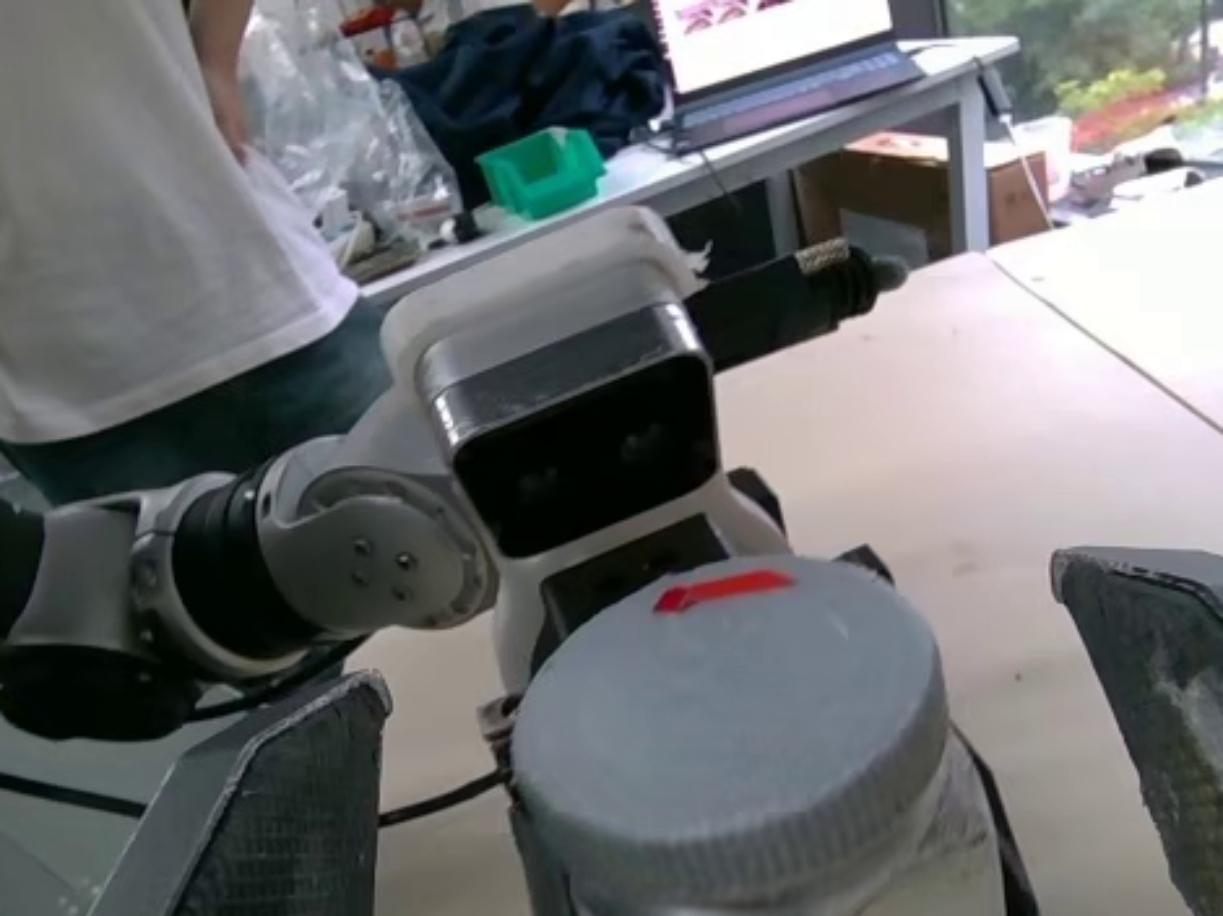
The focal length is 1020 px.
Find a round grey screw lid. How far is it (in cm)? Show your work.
Location: (735, 735)
Endpoints: (519, 787), (940, 682)
Size in pixels = √((940 − 519)² + (787 − 682)²) = 434 px
Real size ≈ 4.3 cm
Depth = focal length × real size ÷ size in pixels = 1020 × 4.3 ÷ 434 = 10.1 cm
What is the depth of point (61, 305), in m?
0.94
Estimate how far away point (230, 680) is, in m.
0.32
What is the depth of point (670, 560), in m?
0.18
